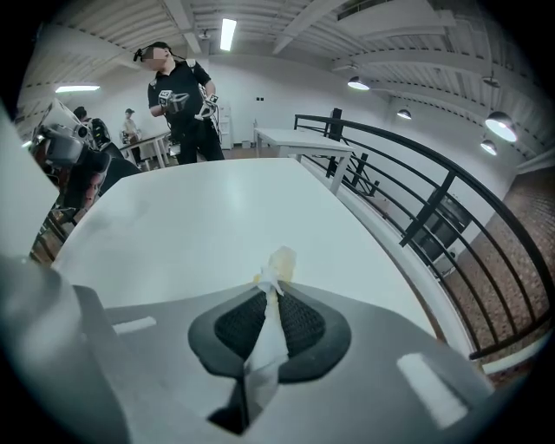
depth to the spot at (280, 98) (cm) = 282.8
the spot at (223, 235) depth (from camera) (cm) = 14.7
camera range gap the spot at (172, 164) over the tabletop at pixel (200, 226) (cm) = 230.3
est. distance the spot at (219, 179) to the tabletop at pixel (200, 226) (cm) = 13.9
proximity winner the spot at (277, 193) vs the spot at (210, 209) = spot at (210, 209)
the spot at (173, 210) z distance from camera (cm) = 17.5
dist the spot at (277, 193) to the spot at (172, 164) (cm) = 354.0
